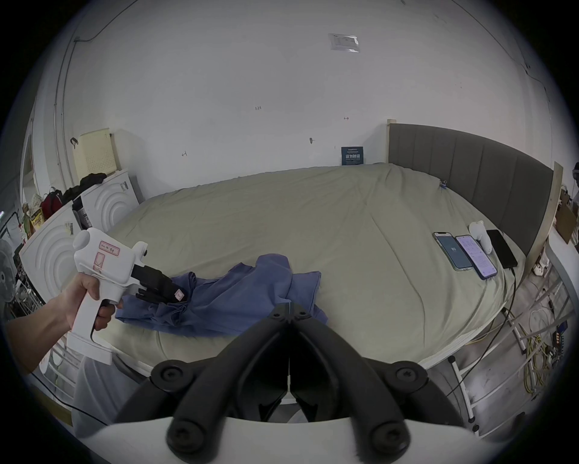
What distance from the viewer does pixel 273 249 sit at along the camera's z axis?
416mm

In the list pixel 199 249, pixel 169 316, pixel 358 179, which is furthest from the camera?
pixel 358 179

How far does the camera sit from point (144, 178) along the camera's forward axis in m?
1.18

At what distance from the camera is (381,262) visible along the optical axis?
0.34 meters

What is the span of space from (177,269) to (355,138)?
4.389 feet

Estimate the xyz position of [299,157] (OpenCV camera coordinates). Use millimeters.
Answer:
(72, -551, 1190)

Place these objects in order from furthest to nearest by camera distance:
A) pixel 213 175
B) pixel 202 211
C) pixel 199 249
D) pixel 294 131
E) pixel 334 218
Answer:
pixel 213 175 > pixel 294 131 > pixel 202 211 > pixel 334 218 > pixel 199 249

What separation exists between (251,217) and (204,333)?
0.40 metres

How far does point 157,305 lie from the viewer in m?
0.24

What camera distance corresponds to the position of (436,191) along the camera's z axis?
54.3 cm

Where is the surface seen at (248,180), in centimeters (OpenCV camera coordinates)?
(-24.8, -31.1, 99.0)

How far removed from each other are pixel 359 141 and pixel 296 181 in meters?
0.71

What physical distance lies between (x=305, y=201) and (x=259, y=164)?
2.491ft

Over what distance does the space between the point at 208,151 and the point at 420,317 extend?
4.786 feet

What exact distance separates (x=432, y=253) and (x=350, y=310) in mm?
271

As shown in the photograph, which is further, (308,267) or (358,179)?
(358,179)

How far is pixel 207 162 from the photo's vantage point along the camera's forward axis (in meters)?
1.17

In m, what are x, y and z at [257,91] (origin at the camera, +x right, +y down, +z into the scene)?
(-0.222, -0.976, 0.912)

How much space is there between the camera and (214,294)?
10.83 inches

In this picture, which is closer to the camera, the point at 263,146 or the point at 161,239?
the point at 161,239

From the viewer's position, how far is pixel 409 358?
0.542ft

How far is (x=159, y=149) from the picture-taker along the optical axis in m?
1.07

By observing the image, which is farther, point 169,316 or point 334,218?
point 334,218
